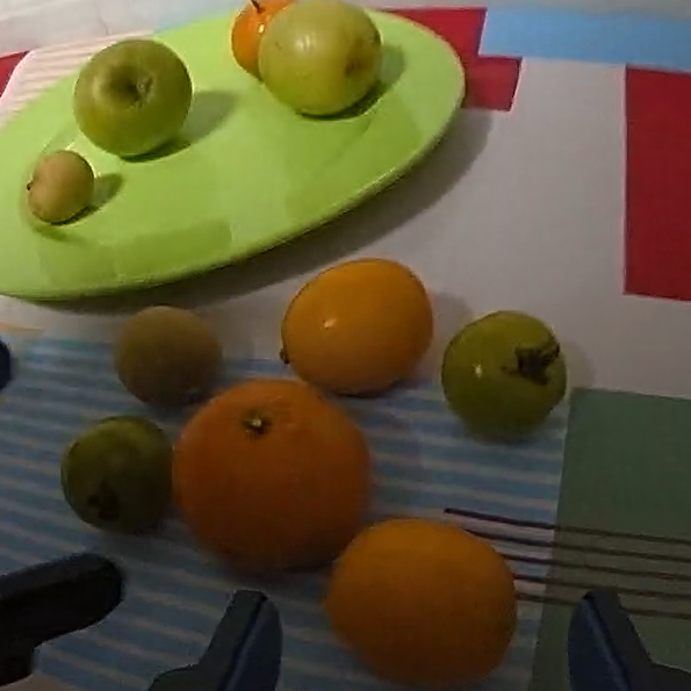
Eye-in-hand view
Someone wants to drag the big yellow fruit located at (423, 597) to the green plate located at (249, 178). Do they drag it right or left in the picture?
left

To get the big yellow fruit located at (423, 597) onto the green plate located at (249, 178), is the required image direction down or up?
up

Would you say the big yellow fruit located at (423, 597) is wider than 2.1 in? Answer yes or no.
No

